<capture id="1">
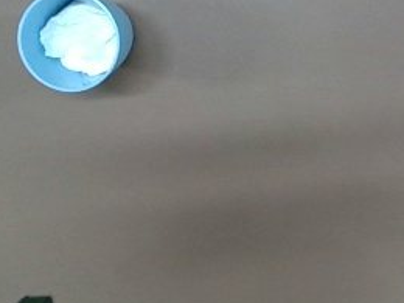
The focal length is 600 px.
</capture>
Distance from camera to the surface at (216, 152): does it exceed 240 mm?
yep
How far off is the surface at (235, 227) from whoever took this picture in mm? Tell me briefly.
600 mm or so.
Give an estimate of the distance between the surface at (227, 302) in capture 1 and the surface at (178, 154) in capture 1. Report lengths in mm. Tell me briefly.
Looks like 158 mm.
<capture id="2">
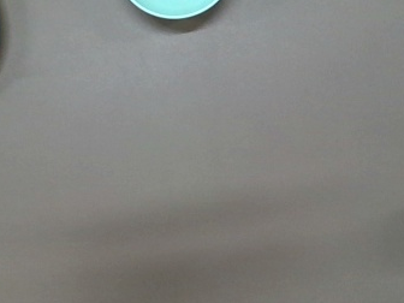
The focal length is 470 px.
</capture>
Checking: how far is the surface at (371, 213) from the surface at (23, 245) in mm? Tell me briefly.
About 430 mm, straight-line.
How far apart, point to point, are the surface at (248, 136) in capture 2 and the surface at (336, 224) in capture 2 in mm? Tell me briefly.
I'd say 153 mm.
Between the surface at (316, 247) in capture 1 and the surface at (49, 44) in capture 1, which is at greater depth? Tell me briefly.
The surface at (316, 247) in capture 1 is the more distant one.
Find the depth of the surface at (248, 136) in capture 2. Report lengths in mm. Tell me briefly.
I'd estimate 562 mm.
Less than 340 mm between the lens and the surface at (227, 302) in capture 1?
nope
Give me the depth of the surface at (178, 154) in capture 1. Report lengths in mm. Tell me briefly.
587 mm.
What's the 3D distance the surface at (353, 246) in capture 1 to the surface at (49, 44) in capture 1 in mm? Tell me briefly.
Somewhere around 341 mm.
